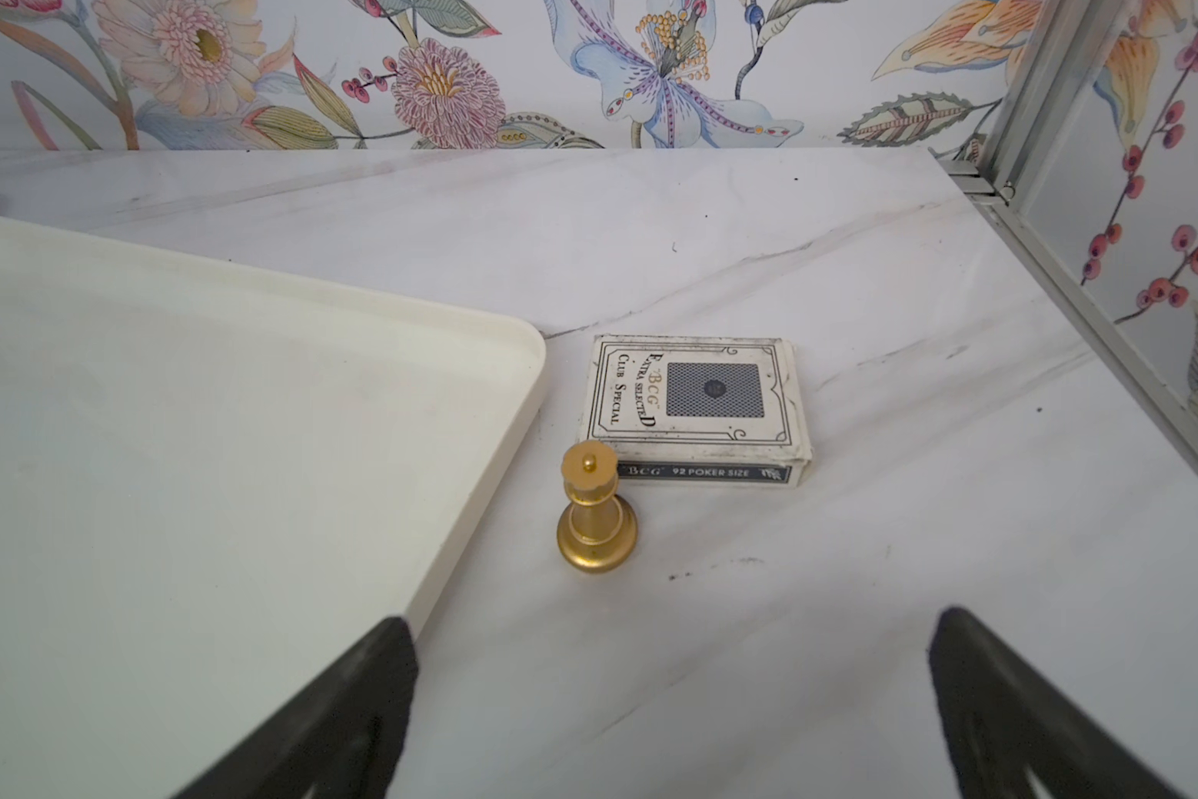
Toward the small box at pixel x=694, y=411: must the white tray at pixel x=233, y=443 shift left or right in the frame?
1. right 2. left
=> 1.
Is the small box at pixel x=694, y=411 over 4 centimeters across?
1. No 2. Yes
=> 2.
